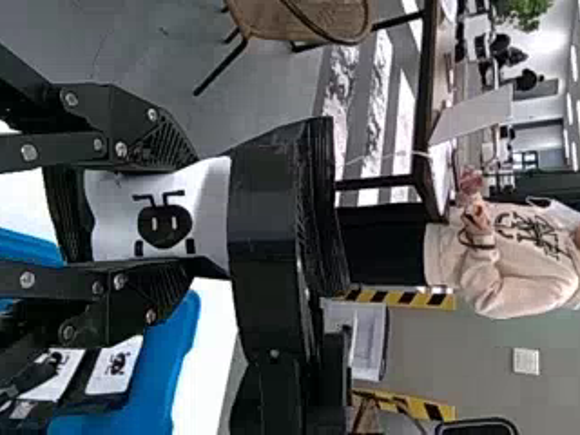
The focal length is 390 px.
[request] Locate a white-labelled black packet and estimate the distance from the camera (meters).
[reply] [164, 223], 0.15 m
[request] What is the distance between the camera and the spot at [479, 274], in meters?
[reply] Around 1.27 m.
